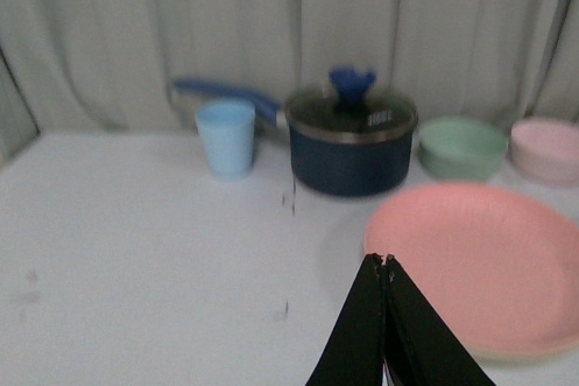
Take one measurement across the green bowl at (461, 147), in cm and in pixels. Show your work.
Physical size ≈ 11.6 cm
Edges: (419, 148), (506, 148)
Size in pixels = 506 − 419 = 87 px
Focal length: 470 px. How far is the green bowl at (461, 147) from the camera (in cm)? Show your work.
Depth = focal length × physical size ÷ size in pixels = 470 × 11.6 ÷ 87 = 62.7 cm
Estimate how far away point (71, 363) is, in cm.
37.8
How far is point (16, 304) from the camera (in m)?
0.428
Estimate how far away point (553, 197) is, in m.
0.598
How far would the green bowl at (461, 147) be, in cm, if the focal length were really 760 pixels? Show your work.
Depth = focal length × physical size ÷ size in pixels = 760 × 11.6 ÷ 87 = 101.3 cm
